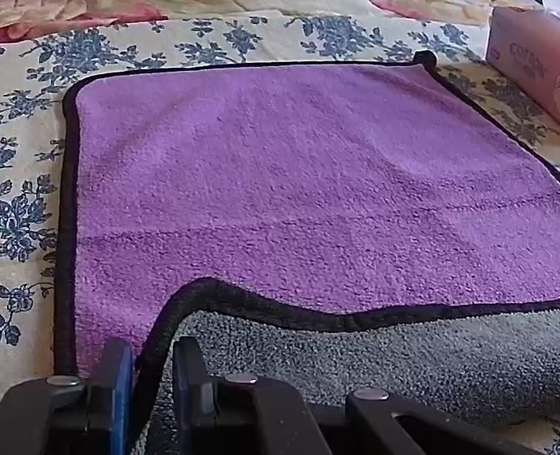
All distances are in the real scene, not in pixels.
point column 33, row 423 distance from point column 329, row 197: 23.7 cm
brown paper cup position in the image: Not in this picture
purple towel (x, y): column 310, row 173
